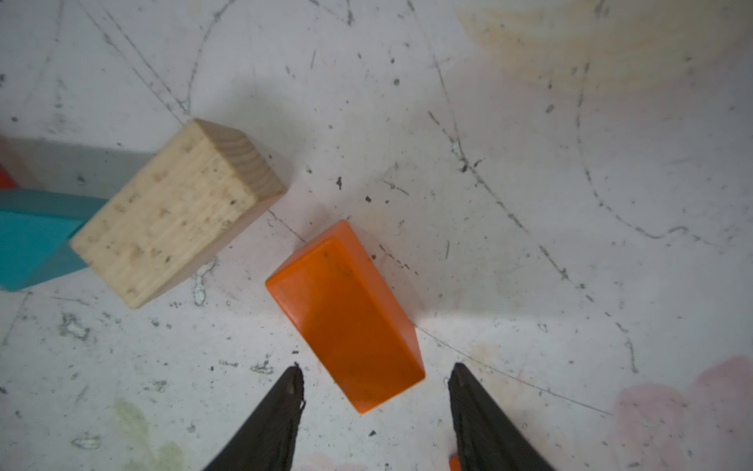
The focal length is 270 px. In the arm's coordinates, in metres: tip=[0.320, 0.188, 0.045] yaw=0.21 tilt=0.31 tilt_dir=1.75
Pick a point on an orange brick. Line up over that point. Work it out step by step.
Orange brick: pixel (346, 313)
Where the gripper would land: (374, 381)
Offset right in the picture: about -0.010 m
Offset up in the picture: about 0.026 m
Picture right, in the arm's axes = (cos(yaw), sin(yaw)) = (cos(0.21), sin(0.21)) = (0.978, 0.208)
Picture up, in the arm's axes = (-sin(yaw), cos(yaw)) = (-0.208, 0.978)
Move = offset right * picture right + offset up * picture up = -0.010 * (0.978, 0.208) + 0.026 * (-0.208, 0.978) = (-0.015, 0.023) m
Target = tip + move = (0.320, 0.188) + (-0.015, 0.023) = (0.305, 0.211) m
Length of the move = sqrt((-0.015)^2 + 0.023^2) = 0.027 m
Lined up before moving (within 0.02 m)? 0.027 >= 0.02, so no
